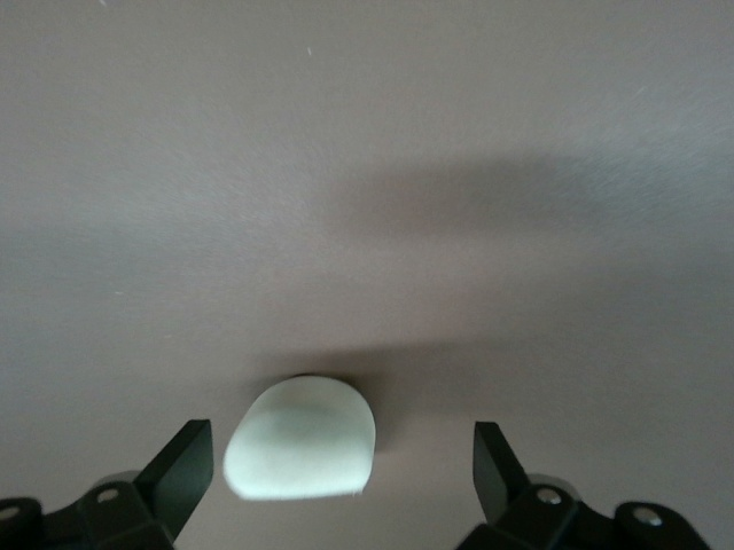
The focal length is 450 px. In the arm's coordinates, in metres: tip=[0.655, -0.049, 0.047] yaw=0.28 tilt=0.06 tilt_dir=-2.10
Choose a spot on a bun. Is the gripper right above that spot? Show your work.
Bun: pixel (301, 440)
Where the gripper would land: (347, 427)
Gap right in the picture ≈ -0.017 m
Gap up in the picture ≈ 0.000 m
Picture right, in the arm's axes = (cos(yaw), sin(yaw)) = (cos(0.28), sin(0.28)) = (0.961, 0.276)
Picture up, in the arm's axes = (-sin(yaw), cos(yaw)) = (-0.276, 0.961)
Move = gap right * picture right + gap up * picture up = -0.017 * (0.961, 0.276) + 0.000 * (-0.276, 0.961) = (-0.016, -0.005) m
Target = tip + move = (0.655, -0.049) + (-0.016, -0.005) = (0.639, -0.054) m
Distance to move = sqrt((-0.016)^2 + (-0.005)^2) = 0.017 m
Lined up (within 0.02 m)? 0.017 < 0.02, so yes
